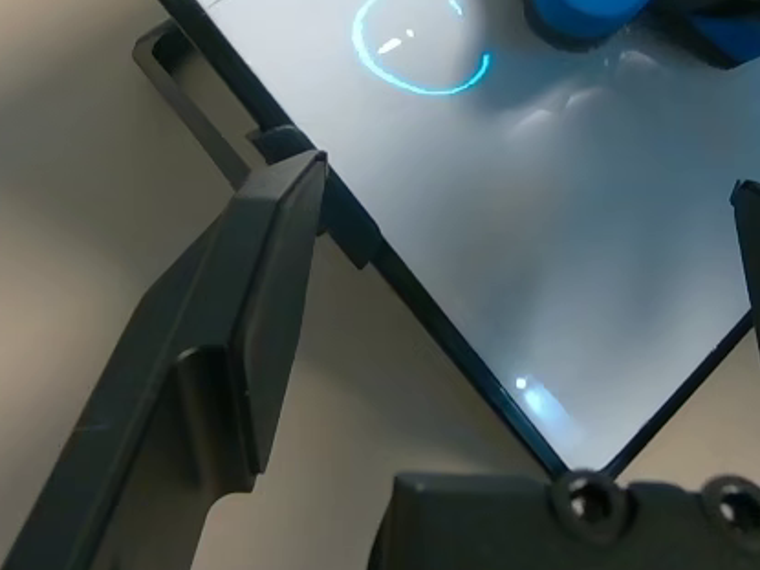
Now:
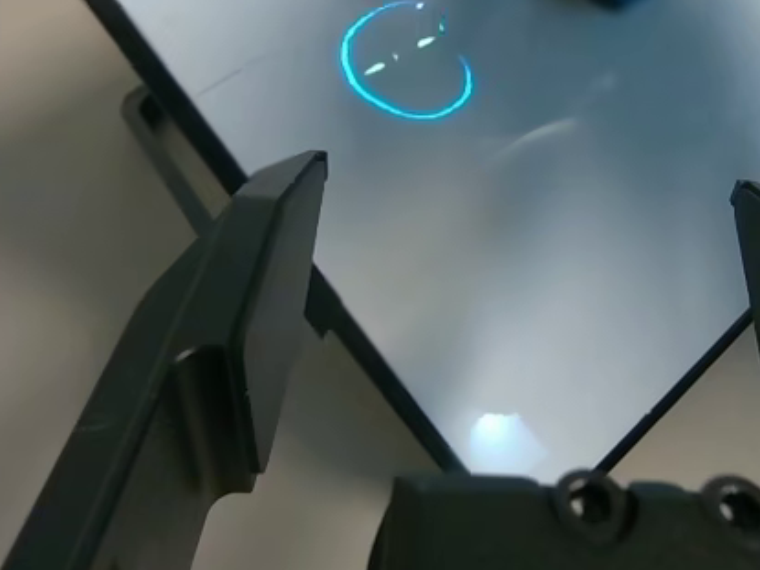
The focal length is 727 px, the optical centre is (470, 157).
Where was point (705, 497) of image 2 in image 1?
on the gripper
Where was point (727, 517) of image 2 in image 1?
on the gripper
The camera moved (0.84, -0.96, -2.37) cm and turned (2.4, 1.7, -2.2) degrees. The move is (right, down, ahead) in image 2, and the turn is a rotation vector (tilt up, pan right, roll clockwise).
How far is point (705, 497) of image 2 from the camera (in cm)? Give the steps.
Match in image 1: it moves with the camera, so can't triangulate
Depth ~ 6.0 cm
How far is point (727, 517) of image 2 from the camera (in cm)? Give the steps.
Match in image 1: it moves with the camera, so can't triangulate
Depth ~ 6.0 cm
